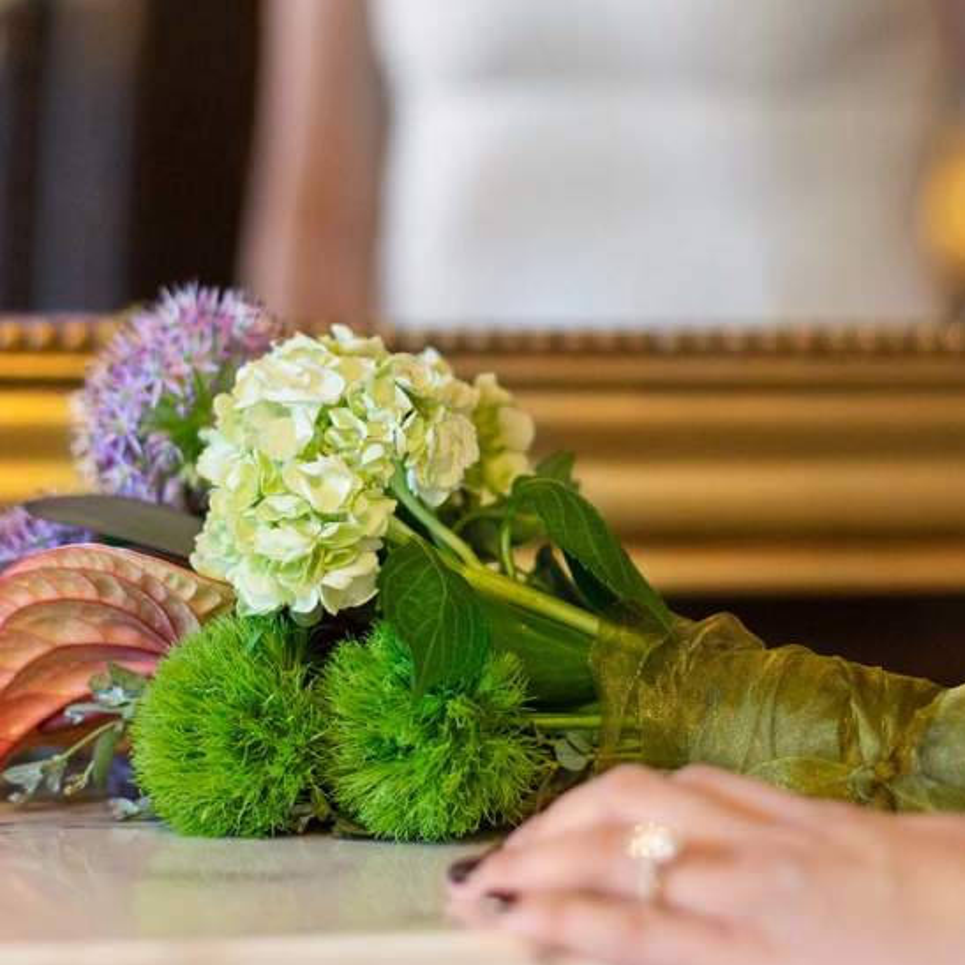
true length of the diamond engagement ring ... 2.2 centimeters
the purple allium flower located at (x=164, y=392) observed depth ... 104.2 centimeters
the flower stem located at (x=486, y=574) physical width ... 0.7 centimeters
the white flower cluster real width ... 10.6 centimeters
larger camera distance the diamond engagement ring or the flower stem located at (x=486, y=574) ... the flower stem
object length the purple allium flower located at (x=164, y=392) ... 8.0 centimeters
